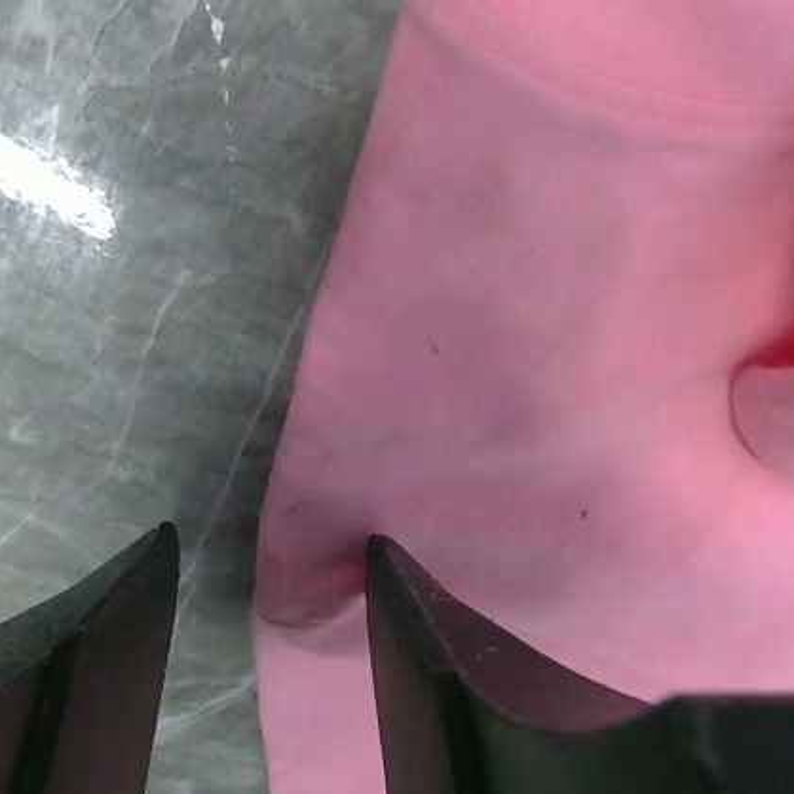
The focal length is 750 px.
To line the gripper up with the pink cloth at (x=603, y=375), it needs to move 6 cm to the right.
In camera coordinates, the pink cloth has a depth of 14 cm.
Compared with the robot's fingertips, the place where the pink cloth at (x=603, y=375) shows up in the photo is higher.
